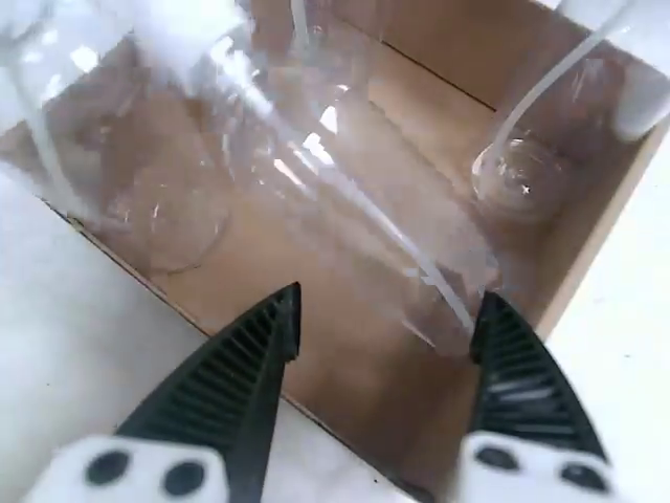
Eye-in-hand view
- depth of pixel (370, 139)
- Approx. 0.205 m
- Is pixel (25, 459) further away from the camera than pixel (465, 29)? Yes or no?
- No
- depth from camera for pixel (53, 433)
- Approx. 0.152 m
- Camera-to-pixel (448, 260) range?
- Approx. 0.189 m
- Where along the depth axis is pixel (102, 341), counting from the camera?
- Approx. 0.165 m
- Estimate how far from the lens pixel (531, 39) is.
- Approx. 0.179 m
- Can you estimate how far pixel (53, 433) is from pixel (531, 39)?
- Approx. 0.217 m
